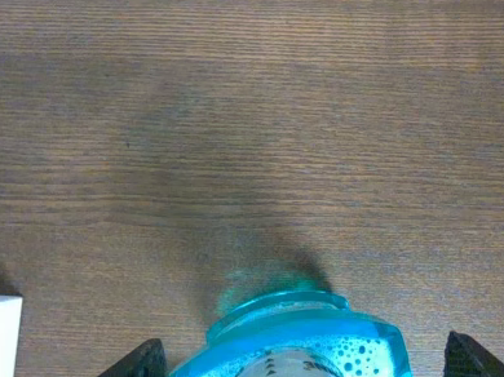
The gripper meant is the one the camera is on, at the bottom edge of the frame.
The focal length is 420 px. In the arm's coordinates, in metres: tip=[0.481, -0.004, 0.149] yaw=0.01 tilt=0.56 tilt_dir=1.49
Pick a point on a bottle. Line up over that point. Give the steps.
Bottle: at (299, 376)
Where the gripper would land: (290, 363)
Gap right in the picture ~ 0.002 m
Gap up in the picture ~ -0.002 m
Picture right, in the arm's axes = (cos(yaw), sin(yaw)) = (cos(0.01), sin(0.01)) = (1.000, 0.010)
Picture up, in the arm's axes = (-sin(yaw), cos(yaw)) = (-0.010, 1.000)
Move = gap right * picture right + gap up * picture up = 0.002 * (1.000, 0.010) + (-0.002) * (-0.010, 1.000) = (0.002, -0.002) m
New position = tip + move = (0.481, -0.004) + (0.002, -0.002) = (0.483, -0.006) m
Length of the move = sqrt(0.002**2 + (-0.002)**2) = 0.003 m
Lined up before the move (within 0.02 m)? 0.003 < 0.02, so yes
